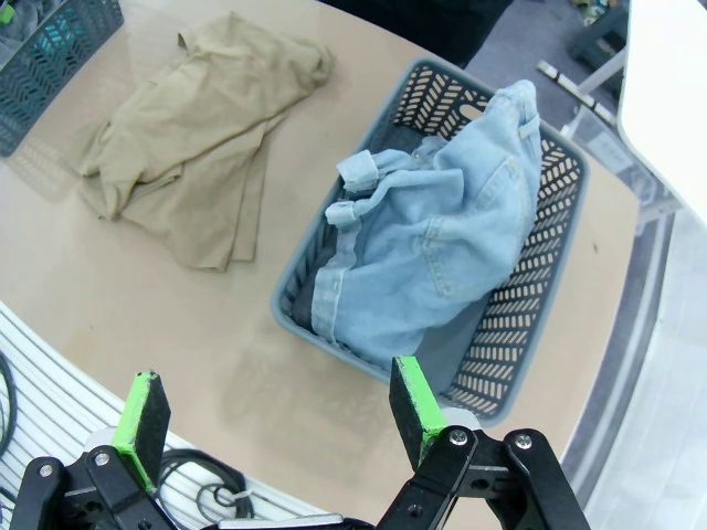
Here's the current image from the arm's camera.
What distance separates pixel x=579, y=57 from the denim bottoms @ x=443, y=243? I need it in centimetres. approximately 214.4 centimetres
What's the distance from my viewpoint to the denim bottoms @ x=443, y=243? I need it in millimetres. approximately 328 millimetres
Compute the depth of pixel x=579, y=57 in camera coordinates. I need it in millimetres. approximately 1717 millimetres
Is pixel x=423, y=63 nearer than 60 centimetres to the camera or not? yes
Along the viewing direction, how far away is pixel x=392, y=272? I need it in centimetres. approximately 34.8 centimetres
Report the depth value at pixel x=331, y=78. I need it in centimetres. approximately 48.2 centimetres
